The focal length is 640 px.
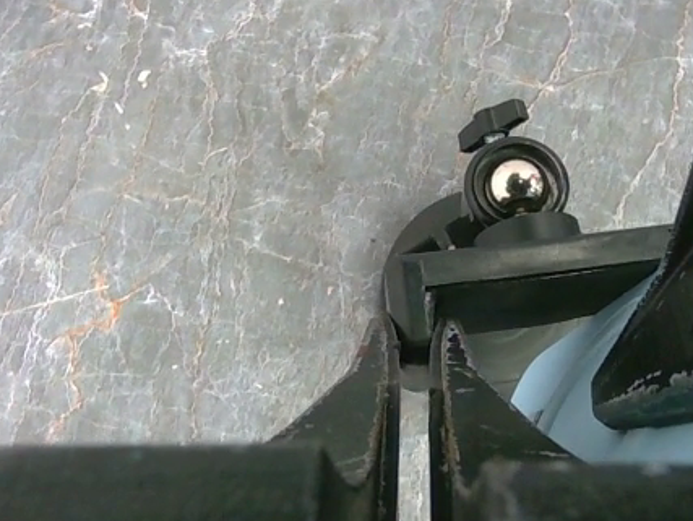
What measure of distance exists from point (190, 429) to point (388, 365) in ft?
0.800

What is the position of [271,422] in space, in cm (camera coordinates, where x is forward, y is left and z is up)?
(32.7, 3.7, -8.2)

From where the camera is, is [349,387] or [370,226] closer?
[349,387]

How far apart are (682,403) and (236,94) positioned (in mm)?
325

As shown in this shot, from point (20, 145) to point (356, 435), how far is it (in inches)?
14.02

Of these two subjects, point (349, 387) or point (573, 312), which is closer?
point (349, 387)

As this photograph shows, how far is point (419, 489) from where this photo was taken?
0.115 metres

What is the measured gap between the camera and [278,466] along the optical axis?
3.5 centimetres

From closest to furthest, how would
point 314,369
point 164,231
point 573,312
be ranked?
point 573,312 < point 314,369 < point 164,231

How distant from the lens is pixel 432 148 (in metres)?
0.350

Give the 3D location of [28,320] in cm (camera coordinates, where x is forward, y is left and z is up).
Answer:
(35.3, 16.5, -3.1)

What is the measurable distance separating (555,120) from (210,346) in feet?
0.734

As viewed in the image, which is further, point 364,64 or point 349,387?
point 364,64

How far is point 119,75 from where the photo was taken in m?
0.380

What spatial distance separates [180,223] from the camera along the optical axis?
0.356m

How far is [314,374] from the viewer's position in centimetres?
33.0

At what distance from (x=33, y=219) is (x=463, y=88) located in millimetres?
247

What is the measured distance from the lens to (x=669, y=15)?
1.159ft

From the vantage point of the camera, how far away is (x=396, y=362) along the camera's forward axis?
0.115m

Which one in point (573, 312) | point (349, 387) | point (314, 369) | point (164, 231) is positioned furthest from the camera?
point (164, 231)

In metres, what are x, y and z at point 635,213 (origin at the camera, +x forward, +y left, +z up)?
(0.330, -0.157, 0.026)

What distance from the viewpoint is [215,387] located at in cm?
33.4

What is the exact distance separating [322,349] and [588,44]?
0.230m
